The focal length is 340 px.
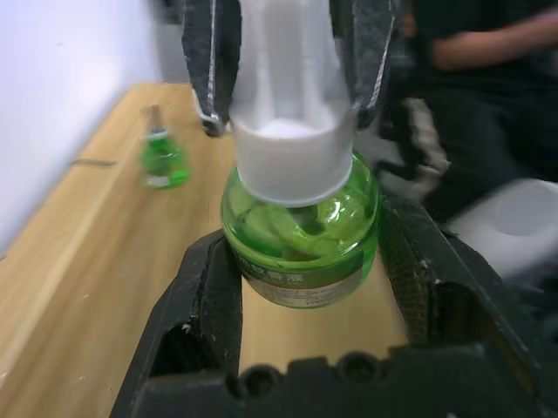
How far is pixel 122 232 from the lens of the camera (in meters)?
0.266

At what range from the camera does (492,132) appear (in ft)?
2.910

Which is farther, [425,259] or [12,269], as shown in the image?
[12,269]

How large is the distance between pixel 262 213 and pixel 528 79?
42.52 inches

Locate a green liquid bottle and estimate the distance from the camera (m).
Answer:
(300, 231), 0.075 m

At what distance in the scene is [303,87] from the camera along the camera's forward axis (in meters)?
0.061

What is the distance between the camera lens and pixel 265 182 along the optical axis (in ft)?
0.225

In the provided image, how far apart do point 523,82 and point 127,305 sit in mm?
1061

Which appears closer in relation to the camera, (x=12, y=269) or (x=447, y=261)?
(x=447, y=261)

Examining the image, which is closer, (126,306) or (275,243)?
(275,243)

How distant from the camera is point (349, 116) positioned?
6.4cm

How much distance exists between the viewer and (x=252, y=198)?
3.04 inches

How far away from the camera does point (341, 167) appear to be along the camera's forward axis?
2.73 inches

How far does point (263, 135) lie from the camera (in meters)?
0.062

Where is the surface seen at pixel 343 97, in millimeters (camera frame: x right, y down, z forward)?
(12, -20, 63)

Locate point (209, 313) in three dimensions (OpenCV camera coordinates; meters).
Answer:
(-0.014, 0.021, 0.069)

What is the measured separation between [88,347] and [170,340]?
0.549 ft

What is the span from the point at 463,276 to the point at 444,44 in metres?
1.033
